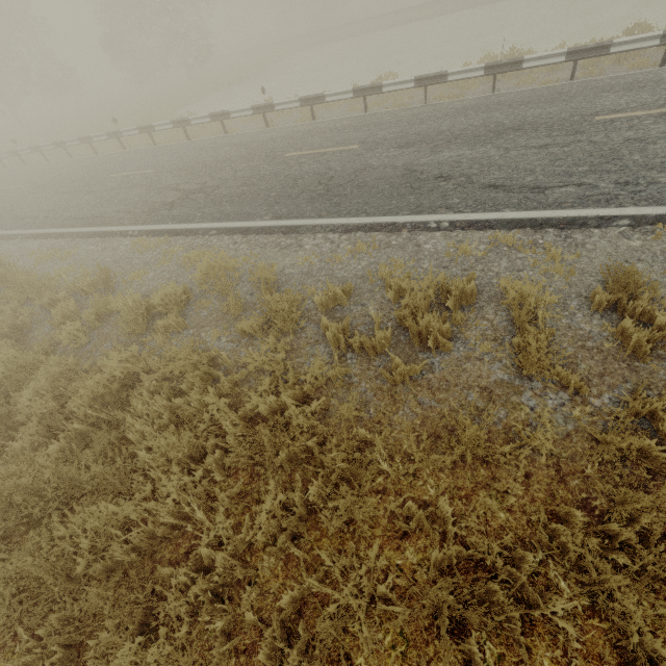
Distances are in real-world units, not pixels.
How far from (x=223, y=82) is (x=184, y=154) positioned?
20.3 m

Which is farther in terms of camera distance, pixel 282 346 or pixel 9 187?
pixel 9 187

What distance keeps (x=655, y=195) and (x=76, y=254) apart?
38.6 feet

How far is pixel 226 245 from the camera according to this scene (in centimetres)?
707

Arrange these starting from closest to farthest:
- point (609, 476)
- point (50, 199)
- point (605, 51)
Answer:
point (609, 476) < point (605, 51) < point (50, 199)

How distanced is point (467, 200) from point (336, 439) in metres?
4.81

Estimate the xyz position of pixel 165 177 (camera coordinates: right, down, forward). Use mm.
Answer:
(-5333, -4968, 10633)

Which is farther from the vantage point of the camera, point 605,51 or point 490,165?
point 605,51

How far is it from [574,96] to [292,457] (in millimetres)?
10645

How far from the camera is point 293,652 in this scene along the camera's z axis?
2.30 metres

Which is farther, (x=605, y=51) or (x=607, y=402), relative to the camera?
(x=605, y=51)

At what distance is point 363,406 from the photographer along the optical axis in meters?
3.81

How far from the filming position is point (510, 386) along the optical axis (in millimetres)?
3514

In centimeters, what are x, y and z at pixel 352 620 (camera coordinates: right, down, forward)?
(15, 226, 261)

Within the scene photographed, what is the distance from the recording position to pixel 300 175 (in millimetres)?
8305

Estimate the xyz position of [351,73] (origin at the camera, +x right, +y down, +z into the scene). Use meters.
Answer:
(1.17, -16.71, 21.44)

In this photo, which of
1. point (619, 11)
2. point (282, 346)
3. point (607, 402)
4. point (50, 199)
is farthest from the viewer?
point (619, 11)

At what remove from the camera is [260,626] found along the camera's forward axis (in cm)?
249

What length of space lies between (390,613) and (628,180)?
6799 millimetres

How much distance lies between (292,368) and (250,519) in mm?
1711

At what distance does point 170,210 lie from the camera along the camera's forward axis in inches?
341

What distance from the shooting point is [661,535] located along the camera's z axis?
2.58 meters

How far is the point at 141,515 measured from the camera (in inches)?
129
